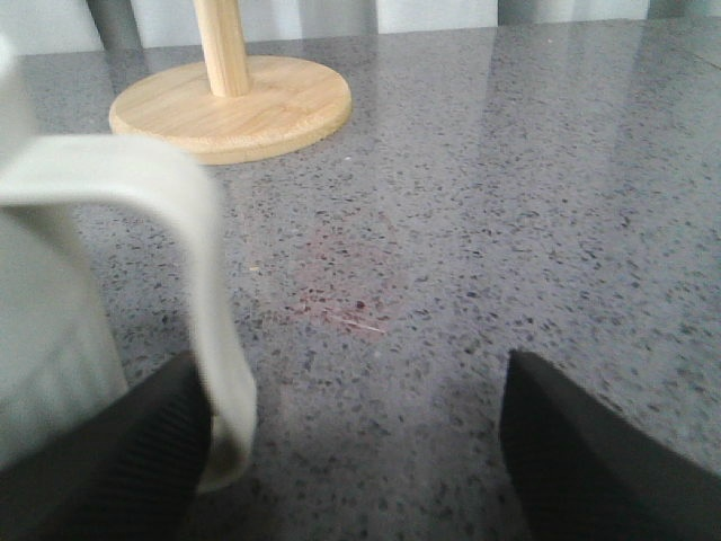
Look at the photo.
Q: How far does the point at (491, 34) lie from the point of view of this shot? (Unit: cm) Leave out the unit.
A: 42.6
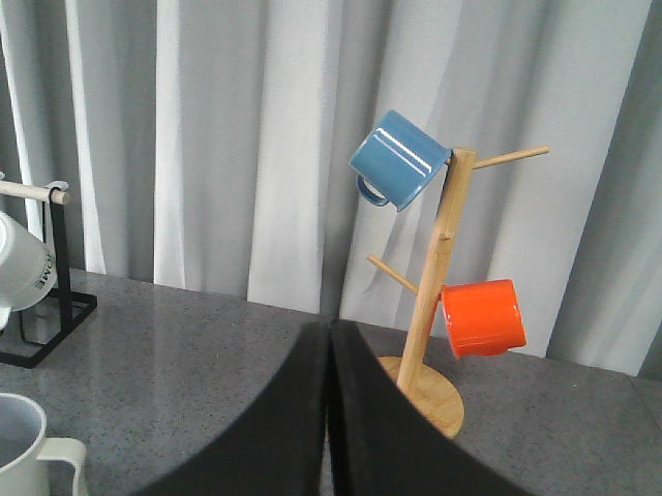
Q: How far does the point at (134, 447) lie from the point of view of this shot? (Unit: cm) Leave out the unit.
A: 47.1
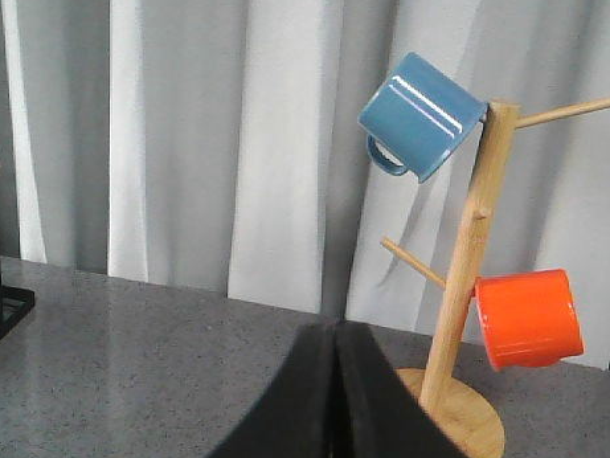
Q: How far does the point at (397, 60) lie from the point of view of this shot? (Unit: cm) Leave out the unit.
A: 58.8
